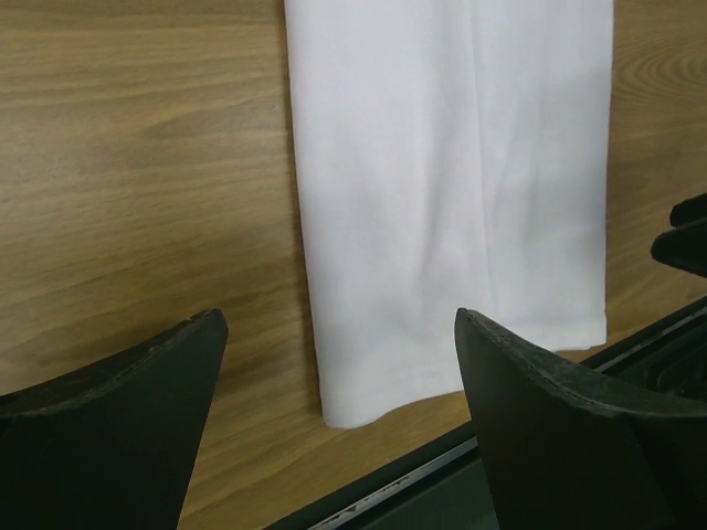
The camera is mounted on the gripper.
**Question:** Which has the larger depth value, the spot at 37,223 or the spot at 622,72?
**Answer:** The spot at 622,72

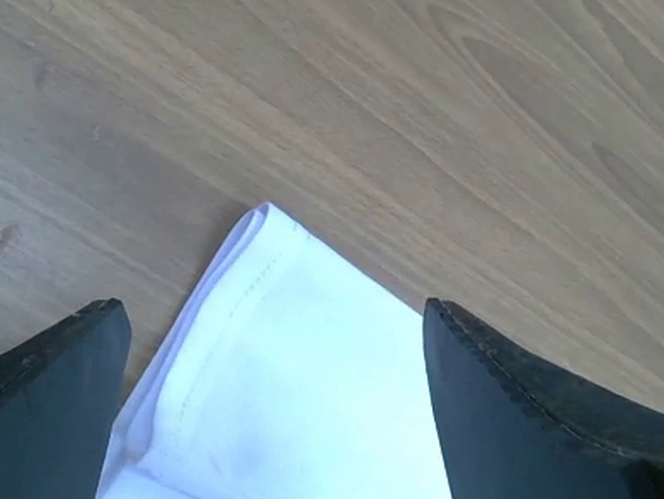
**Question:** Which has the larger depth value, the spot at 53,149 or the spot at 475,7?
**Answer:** The spot at 475,7

